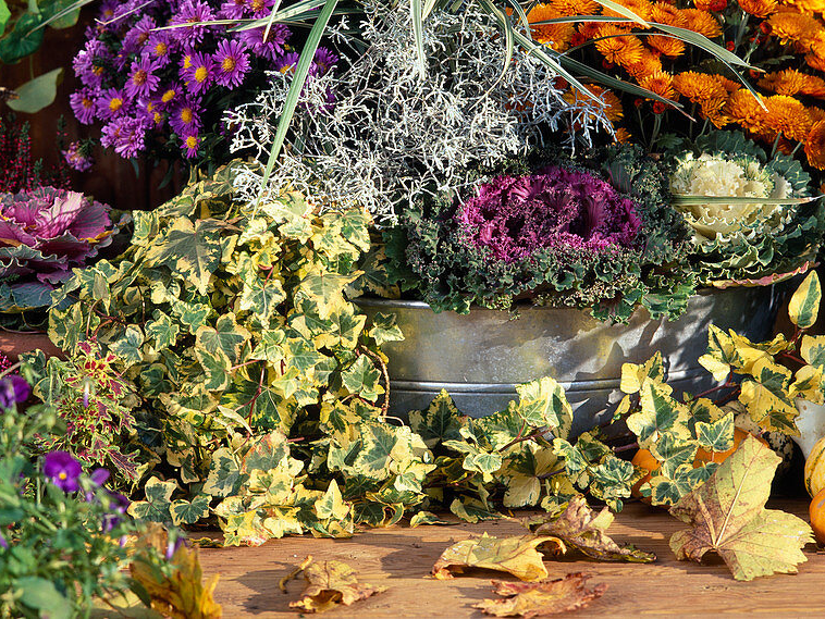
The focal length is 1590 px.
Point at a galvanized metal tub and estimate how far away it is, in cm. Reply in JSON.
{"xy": [556, 348], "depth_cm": 143.6}
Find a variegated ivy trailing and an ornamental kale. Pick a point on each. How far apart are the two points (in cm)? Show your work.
Variegated ivy trailing: at (294, 381), depth: about 137.6 cm
Ornamental kale: at (553, 240), depth: about 139.3 cm
Gap in the image plane: about 25.6 cm
Depth gap = 139.3 - 137.6 = 1.7 cm
Distance = sqrt(gap in the image plane^2 + depth gap^2) = sqrt(25.6^2 + 1.7^2) = 25.7 cm
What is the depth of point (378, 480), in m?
1.384
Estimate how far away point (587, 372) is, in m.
1.446
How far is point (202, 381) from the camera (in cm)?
138.1
